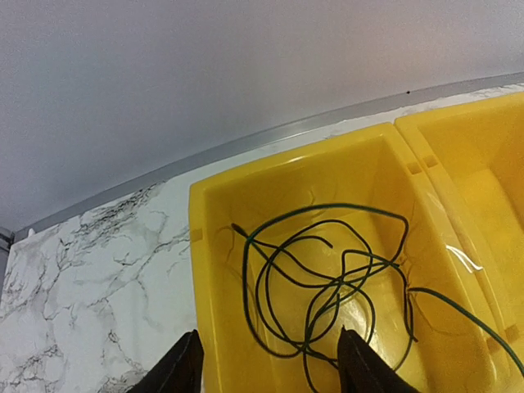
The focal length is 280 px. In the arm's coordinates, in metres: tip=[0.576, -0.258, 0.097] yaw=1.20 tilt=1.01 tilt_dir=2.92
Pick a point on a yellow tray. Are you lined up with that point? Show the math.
Yellow tray: at (368, 167)
Going straight down, the gripper lands at: (298, 350)
Gap right in the picture ≈ 0.054 m
Gap up in the picture ≈ 0.092 m
Picture right, in the arm's axes = (cos(yaw), sin(yaw)) = (cos(1.20), sin(1.20)) = (0.362, 0.932)
Picture up, in the arm's axes = (-sin(yaw), cos(yaw)) = (-0.932, 0.362)
Move = gap right * picture right + gap up * picture up = 0.054 * (0.362, 0.932) + 0.092 * (-0.932, 0.362) = (-0.066, 0.084) m
Goal = tip + move = (0.576, -0.258) + (-0.066, 0.084) = (0.510, -0.174) m
Length of the move = sqrt((-0.066)^2 + 0.084^2) = 0.107 m
Lined up (within 0.02 m)? 0.107 >= 0.02, so no
